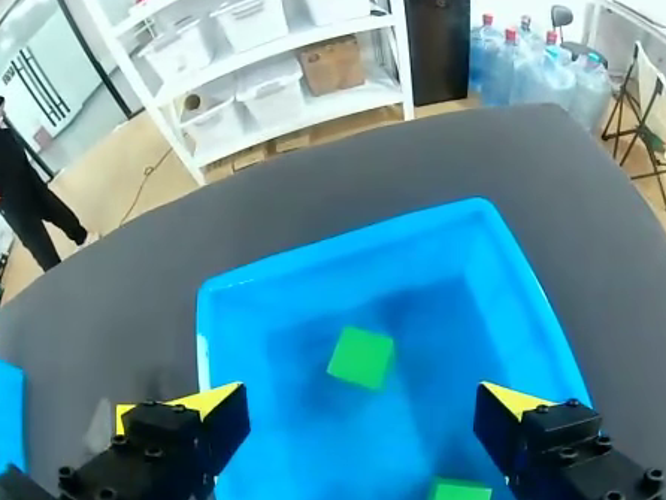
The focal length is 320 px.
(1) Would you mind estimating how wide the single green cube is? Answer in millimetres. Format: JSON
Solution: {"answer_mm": 32}
